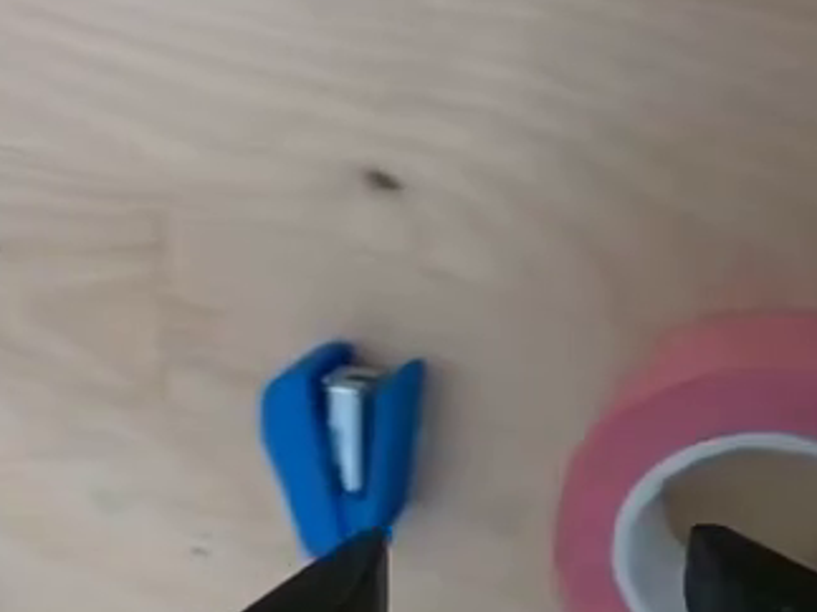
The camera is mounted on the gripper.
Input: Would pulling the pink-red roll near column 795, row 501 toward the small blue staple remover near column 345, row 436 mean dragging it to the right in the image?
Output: no
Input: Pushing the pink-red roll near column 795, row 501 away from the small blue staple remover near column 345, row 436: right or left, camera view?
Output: right
